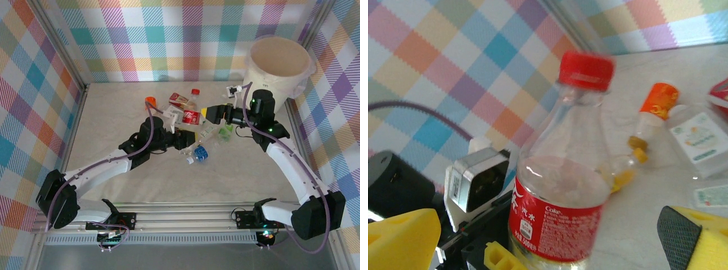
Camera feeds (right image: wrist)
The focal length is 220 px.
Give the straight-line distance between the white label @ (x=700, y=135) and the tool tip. 36.4 centimetres
